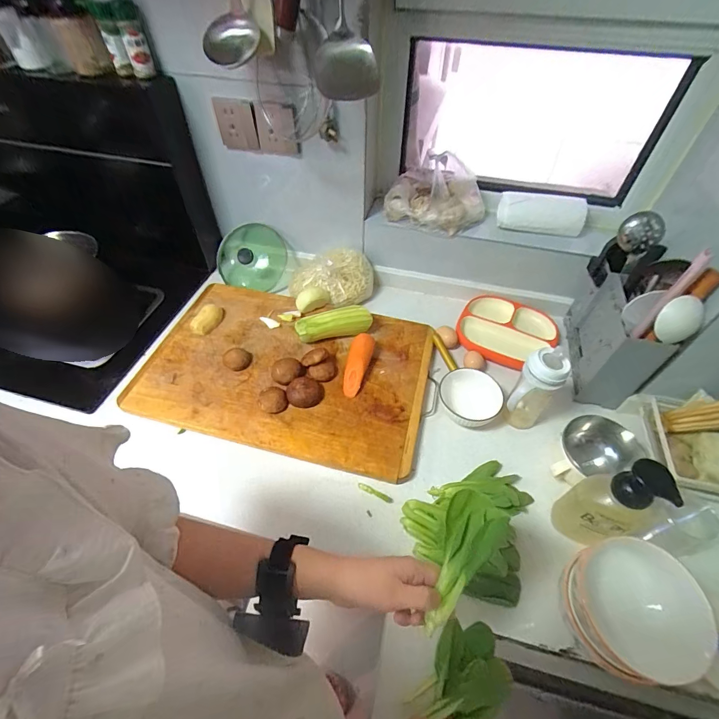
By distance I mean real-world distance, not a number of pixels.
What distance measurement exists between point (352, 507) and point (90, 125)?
0.933 meters

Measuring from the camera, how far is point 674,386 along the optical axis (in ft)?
2.258

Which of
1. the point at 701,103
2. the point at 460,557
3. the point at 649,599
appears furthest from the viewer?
the point at 701,103

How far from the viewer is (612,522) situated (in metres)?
0.501

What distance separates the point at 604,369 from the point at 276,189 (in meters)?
0.928

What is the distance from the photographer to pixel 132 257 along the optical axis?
1.094 m

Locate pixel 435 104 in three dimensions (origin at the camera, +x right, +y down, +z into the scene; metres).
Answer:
(0.380, -1.278, 1.883)

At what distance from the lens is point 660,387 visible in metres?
0.700

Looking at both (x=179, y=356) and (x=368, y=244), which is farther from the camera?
(x=368, y=244)

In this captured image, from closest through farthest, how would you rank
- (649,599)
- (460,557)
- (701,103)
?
(460,557) < (649,599) < (701,103)

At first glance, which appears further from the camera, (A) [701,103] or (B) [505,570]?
(A) [701,103]

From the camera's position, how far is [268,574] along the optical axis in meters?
0.359

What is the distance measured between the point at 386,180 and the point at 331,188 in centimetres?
15.9

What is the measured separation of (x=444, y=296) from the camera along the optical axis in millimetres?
937

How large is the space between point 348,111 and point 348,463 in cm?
61.2

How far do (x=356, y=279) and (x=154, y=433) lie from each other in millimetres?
530

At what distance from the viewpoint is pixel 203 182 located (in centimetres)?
91.5

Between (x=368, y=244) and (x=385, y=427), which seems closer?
(x=385, y=427)

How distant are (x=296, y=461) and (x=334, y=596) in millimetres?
291

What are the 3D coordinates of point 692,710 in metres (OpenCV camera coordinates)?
(0.415, 0.438, 0.468)

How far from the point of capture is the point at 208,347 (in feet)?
2.600

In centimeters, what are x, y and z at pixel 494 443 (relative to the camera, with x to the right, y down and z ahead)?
(24.3, 15.0, 67.5)

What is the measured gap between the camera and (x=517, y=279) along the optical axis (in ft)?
3.245
